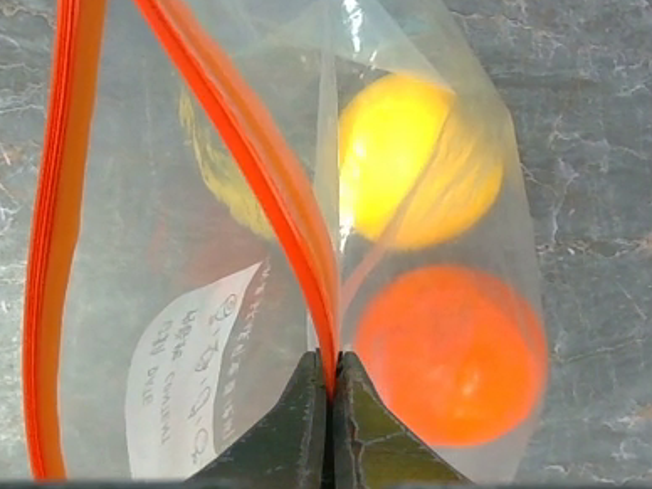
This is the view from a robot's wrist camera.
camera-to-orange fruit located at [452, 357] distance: 345 millimeters.
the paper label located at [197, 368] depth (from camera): 344 millimeters.
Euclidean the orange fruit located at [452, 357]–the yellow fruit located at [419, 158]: 106 millimeters.
